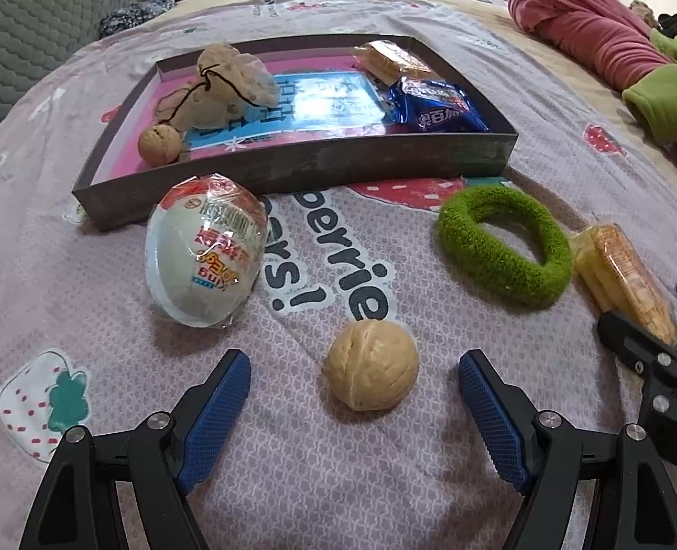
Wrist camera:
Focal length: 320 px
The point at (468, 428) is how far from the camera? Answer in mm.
The point at (468, 428) sits about 104 millimeters away.
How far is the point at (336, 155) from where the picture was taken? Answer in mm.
Approximately 176 millimeters.
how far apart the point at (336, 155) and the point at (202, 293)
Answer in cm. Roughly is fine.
Roughly 11 centimeters in a straight line.
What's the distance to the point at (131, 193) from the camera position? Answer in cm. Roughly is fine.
I'd estimate 16 centimeters.
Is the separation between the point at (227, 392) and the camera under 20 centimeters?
yes
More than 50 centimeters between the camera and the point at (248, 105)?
no
